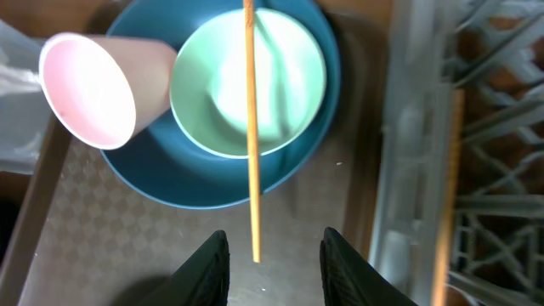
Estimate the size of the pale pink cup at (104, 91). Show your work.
True size: about 7.7 cm
Endpoints: (100, 148), (109, 37)
Apparent size = sqrt((109 - 100)^2 + (148 - 37)^2) = 111 px
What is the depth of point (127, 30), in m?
0.239
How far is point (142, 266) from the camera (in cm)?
24.4
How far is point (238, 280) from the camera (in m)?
0.230
